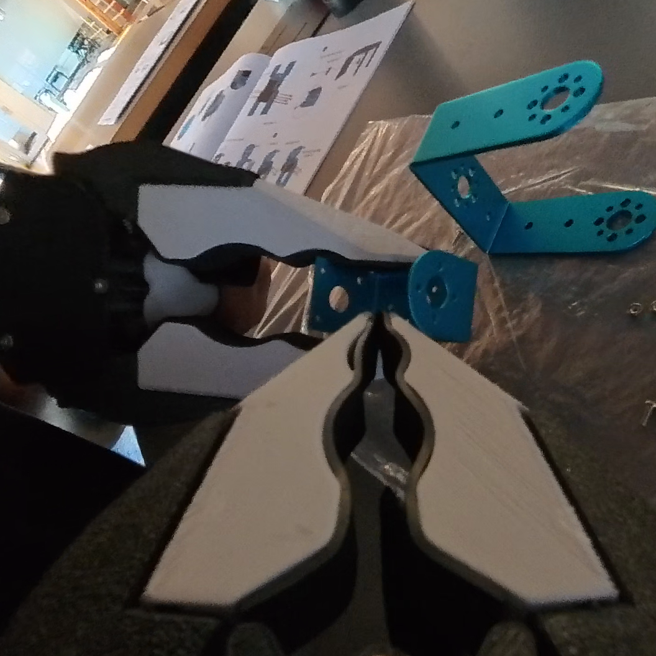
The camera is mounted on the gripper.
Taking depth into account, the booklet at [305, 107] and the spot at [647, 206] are 13 inches apart.
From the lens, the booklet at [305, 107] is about 17 inches away.
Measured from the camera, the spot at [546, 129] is 5 inches away.
